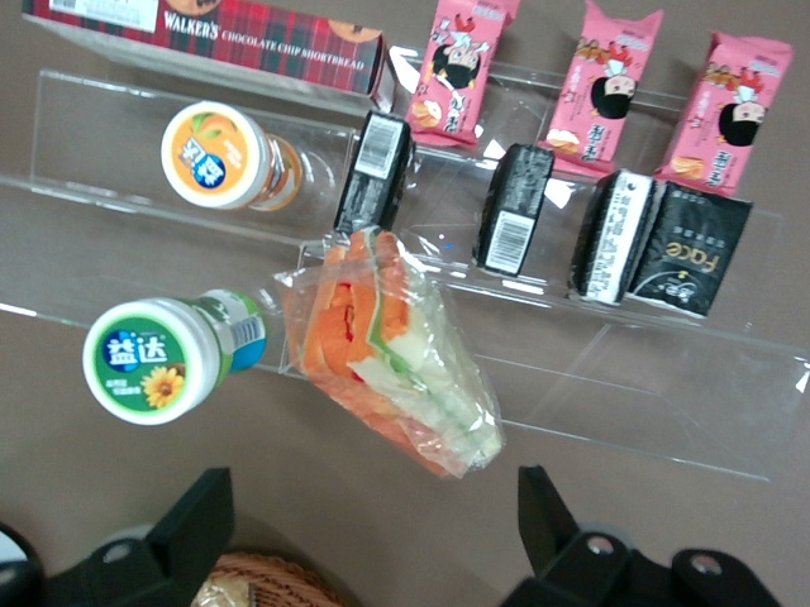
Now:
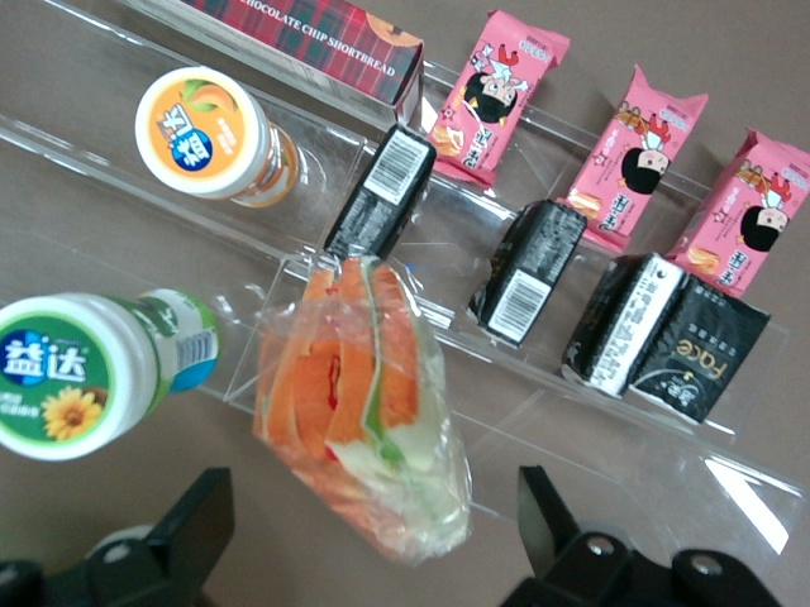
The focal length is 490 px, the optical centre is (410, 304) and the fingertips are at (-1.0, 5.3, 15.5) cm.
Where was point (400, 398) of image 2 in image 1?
[394, 317]
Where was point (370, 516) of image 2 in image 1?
[407, 432]
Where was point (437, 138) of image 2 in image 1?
[417, 113]
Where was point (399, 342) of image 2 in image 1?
[393, 281]
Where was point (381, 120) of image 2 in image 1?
[364, 110]
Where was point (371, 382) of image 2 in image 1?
[373, 312]
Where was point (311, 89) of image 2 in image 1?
[299, 97]
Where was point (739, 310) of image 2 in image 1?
[719, 204]
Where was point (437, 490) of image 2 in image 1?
[452, 397]
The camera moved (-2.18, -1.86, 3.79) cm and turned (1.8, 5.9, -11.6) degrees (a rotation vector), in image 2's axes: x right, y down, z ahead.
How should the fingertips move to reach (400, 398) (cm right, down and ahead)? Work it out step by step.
Match in image 1: (394, 317)
Lens distortion: small
Corrected for the turn = (394, 317) rotated by (-1.8, -5.9, 11.6) degrees = (340, 324)
Shift in y = 324 - 398 = -74 px
Pixels from centre = 324 - 304 = 20 px
Depth = (focal length * move down - pixels from centre * move ahead) / shift = (490 * (-1.86) - 20 * 3.79) / (-74) = (-911.4 - 75.8) / (-74) = -987.2 / (-74) = 13.3 cm
Right of the camera = (x - centre x) * depth / focal length = (400 - 410) * 13.3 / 490 = -0.3 cm
Down from the camera = (y - centre y) * depth / focal length = (398 - 304) * 13.3 / 490 = 2.6 cm
Offset = (right, down, depth) - fingertips = (-0.3, 2.6, 13.3) - (-1.0, 5.3, 15.5) = (0.7, -2.7, -2.2) cm
Is that point where the fingertips would close? no
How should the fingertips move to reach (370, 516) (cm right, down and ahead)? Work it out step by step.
Match in image 1: (407, 432)
Lens distortion: small
Corrected for the turn = (407, 432) rotated by (-1.8, -5.9, 11.6) degrees = (329, 441)
Shift in y = 441 - 516 = -75 px
Pixels from centre = 441 - 304 = 137 px
Depth = (focal length * move down - pixels from centre * move ahead) / shift = (490 * (-1.86) - 137 * 3.79) / (-75) = (-911.4 - 519.23) / (-75) = -1430.63 / (-75) = 19.1 cm
Right of the camera = (x - centre x) * depth / focal length = (370 - 410) * 19.1 / 490 = -1.6 cm
Down from the camera = (y - centre y) * depth / focal length = (516 - 304) * 19.1 / 490 = 8.3 cm
Offset = (right, down, depth) - fingertips = (-1.6, 8.3, 19.1) - (-1.0, 5.3, 15.5) = (-0.6, 3.0, 3.6) cm
Is that point where the fingertips would close? no
